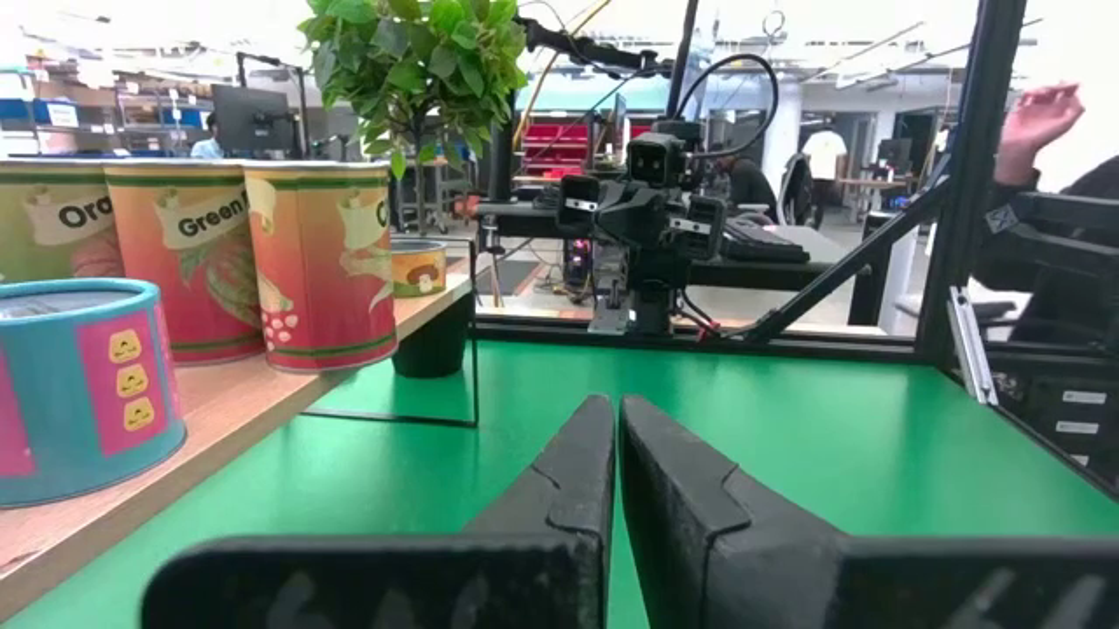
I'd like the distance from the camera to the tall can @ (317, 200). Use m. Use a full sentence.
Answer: From where the picture was taken, the tall can @ (317, 200) is about 0.254 m away.
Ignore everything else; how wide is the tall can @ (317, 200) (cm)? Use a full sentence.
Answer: In reality, the tall can @ (317, 200) is 6.1 cm wide.
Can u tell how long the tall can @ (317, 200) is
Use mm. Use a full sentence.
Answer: A ruler laid along the tall can @ (317, 200) would read about 96 mm.
